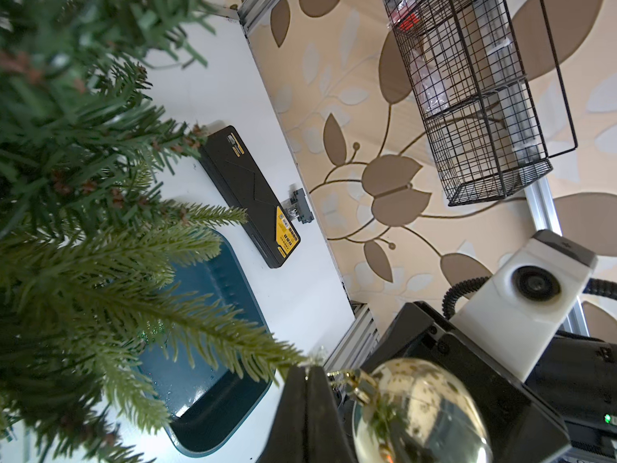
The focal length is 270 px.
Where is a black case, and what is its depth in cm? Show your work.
Pixel: (228, 163)
Opposite edges: (211, 135), (287, 257)
Size in pixels = √((287 - 211)² + (257 - 135)²) = 144 px
Actual size ≈ 24.4 cm
Distance = focal length × actual size / size in pixels = 270 × 24.4 / 144 = 45.8 cm
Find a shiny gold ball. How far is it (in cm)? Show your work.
Pixel: (420, 429)
Opposite edges: (353, 414), (479, 414)
Size in pixels = 479 - 353 = 126 px
Actual size ≈ 5.3 cm
Distance = focal length × actual size / size in pixels = 270 × 5.3 / 126 = 11.4 cm
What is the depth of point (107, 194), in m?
0.107
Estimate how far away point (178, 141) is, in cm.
11.0
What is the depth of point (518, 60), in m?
0.387
